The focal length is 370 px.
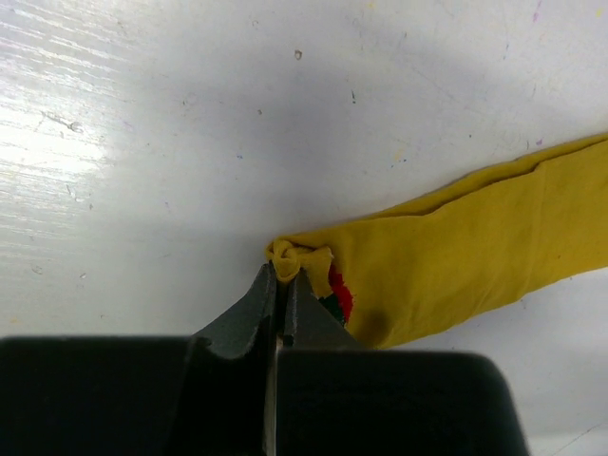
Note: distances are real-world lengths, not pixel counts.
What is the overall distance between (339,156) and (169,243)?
0.242 feet

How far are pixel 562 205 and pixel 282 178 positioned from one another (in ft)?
0.484

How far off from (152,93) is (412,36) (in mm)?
93

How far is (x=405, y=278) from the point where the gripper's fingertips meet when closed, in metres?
0.060

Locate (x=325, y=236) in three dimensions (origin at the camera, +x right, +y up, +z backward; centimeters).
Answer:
(1.0, -0.2, -15.7)

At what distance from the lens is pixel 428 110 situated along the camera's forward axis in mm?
148

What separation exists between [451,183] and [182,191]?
11.6cm

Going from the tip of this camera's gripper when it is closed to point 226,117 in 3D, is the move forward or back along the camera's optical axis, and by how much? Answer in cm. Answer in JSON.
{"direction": "back", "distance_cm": 2.2}

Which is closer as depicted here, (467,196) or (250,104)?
(250,104)

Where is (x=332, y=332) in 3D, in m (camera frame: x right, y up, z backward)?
(0.007, -0.023, -0.082)

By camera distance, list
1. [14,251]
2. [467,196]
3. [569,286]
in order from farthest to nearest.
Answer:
1. [569,286]
2. [467,196]
3. [14,251]

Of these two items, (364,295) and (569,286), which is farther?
(569,286)

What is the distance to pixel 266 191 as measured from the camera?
14.3cm

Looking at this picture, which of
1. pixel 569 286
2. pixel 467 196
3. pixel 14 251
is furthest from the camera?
pixel 569 286

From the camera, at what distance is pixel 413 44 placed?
134 mm

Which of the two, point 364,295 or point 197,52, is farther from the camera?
point 364,295

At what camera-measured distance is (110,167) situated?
0.123 meters

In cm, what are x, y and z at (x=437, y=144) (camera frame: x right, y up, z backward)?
(5.7, 3.6, -15.6)

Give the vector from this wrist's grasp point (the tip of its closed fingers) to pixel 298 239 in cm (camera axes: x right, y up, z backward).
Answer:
(0.4, 1.4, -0.6)

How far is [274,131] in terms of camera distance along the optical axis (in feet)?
0.440

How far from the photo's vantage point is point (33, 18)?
101mm

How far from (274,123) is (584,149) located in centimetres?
15.2

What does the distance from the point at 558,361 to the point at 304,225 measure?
23.8 centimetres

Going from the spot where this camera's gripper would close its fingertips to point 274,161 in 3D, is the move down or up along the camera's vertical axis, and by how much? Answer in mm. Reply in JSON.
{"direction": "up", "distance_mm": 44}

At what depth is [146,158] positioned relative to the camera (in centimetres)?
12.5

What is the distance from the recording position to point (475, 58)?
0.144m

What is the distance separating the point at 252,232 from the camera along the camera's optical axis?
149 millimetres
